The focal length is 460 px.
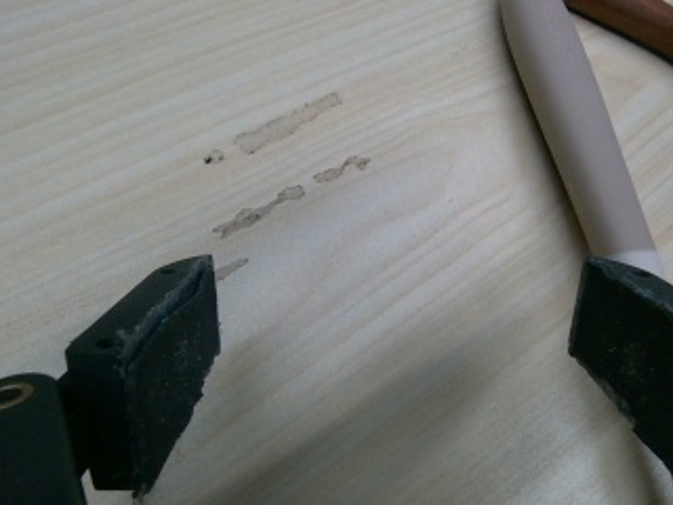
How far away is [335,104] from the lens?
0.506ft

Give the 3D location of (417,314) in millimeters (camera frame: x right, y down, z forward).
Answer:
(22, 17, 125)

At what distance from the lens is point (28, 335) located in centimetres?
11.8

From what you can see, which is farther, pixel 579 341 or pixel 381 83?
pixel 381 83

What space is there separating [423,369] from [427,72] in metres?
0.105

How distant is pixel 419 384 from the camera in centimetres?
11.7

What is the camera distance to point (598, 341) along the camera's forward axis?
85 mm

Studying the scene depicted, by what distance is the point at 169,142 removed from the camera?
0.145 m

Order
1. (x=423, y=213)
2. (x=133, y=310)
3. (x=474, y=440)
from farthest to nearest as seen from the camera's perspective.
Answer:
(x=423, y=213), (x=474, y=440), (x=133, y=310)

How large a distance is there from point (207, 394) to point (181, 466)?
0.65 inches

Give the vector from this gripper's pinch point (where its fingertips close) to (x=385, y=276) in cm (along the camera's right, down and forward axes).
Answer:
(0.0, -0.1, 1.6)

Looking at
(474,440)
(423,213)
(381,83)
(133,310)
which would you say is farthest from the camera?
(381,83)

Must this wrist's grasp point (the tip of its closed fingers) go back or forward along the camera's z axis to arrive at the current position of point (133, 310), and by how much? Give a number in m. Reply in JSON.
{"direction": "back", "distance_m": 0.041}

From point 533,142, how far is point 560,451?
9.7 cm

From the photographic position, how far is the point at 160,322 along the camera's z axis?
72 millimetres

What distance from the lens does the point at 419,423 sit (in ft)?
0.372

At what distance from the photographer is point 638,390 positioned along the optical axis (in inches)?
3.01

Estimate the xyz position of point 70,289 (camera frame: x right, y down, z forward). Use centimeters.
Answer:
(-7.0, 1.0, 12.3)

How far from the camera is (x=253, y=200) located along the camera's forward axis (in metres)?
0.137

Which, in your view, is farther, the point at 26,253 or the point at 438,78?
the point at 438,78

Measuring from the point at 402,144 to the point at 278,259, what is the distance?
2.23 inches

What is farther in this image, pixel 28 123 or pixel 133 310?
pixel 28 123

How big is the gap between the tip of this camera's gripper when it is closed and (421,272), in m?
0.020

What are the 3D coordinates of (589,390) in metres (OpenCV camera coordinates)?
(0.068, 0.037, 0.119)

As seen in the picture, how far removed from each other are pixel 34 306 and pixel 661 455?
0.142 m

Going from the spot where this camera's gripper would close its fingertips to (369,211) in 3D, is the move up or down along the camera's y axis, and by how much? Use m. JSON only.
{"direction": "up", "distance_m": 0.020}

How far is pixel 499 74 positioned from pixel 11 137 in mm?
163
